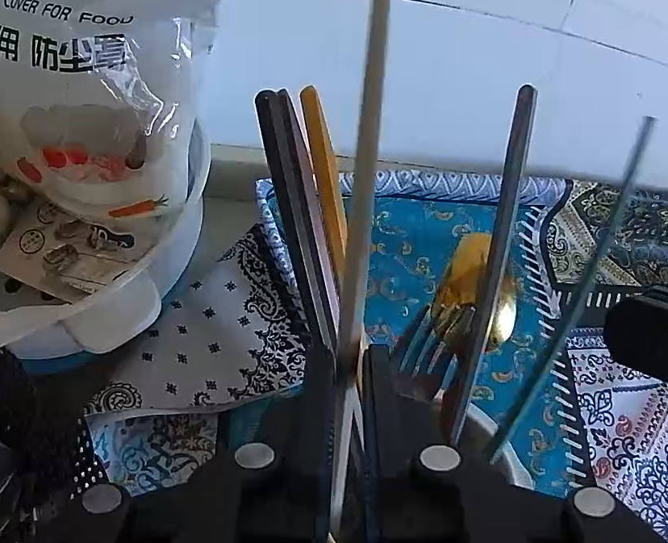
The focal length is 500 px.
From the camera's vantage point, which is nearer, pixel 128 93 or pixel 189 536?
pixel 189 536

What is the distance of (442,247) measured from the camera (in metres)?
0.37

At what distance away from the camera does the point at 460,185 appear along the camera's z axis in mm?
336

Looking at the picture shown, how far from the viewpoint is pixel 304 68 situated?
0.964ft

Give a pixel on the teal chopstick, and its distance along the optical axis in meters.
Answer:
(584,281), 0.352 meters

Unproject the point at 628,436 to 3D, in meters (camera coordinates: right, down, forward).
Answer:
(0.205, 0.120, 0.291)

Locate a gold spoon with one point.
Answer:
[469,281]

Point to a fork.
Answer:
(421,340)

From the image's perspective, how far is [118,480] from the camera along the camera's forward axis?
0.25 metres

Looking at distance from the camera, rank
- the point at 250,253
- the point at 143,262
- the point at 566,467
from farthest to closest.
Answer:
the point at 250,253 → the point at 566,467 → the point at 143,262

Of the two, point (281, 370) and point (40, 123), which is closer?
point (40, 123)

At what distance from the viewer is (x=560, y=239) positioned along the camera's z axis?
1.263ft

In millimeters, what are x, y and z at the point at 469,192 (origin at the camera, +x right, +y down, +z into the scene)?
(96, -56, 342)

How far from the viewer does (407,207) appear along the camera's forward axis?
0.37 m

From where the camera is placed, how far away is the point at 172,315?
11.71 inches

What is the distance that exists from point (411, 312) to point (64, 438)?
9.08 inches

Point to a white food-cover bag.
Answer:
(86, 37)

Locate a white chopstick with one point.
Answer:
(373, 137)

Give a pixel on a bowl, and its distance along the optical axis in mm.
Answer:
(126, 296), 207 mm

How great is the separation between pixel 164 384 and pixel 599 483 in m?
0.28

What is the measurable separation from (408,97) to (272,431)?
0.876ft

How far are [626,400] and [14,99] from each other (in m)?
0.41

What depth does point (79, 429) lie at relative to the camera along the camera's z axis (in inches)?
8.15
